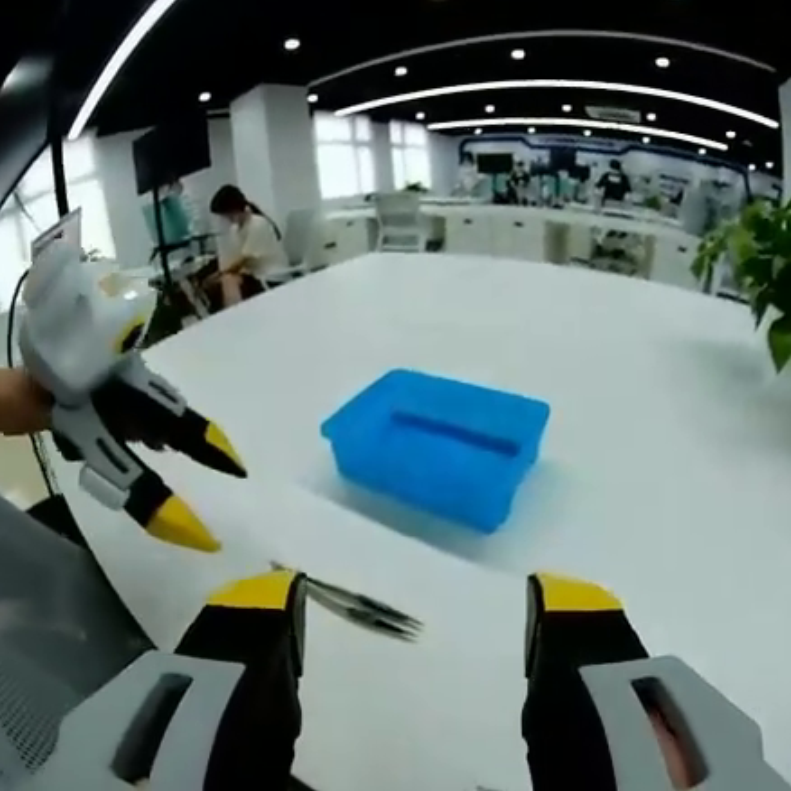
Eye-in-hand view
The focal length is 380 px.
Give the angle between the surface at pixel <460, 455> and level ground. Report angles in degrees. 1°.
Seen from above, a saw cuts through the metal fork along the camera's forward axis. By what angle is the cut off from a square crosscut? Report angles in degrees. 29°.
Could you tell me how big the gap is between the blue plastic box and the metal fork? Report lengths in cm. 8 cm.
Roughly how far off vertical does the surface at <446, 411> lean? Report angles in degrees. 11°.
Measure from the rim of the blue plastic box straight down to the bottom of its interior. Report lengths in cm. 5 cm.
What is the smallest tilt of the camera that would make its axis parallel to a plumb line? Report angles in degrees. 58°.
